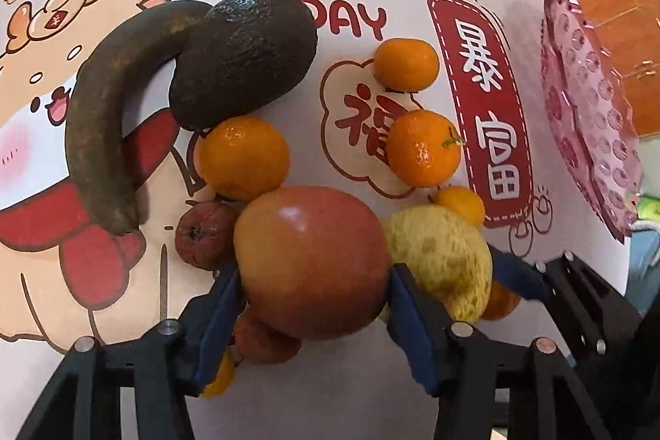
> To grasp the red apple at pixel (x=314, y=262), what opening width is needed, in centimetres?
5.6
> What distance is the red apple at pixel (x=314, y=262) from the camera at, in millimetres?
101
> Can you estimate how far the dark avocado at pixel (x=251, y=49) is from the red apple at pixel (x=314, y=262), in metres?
0.089
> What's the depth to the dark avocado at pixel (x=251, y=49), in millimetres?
115
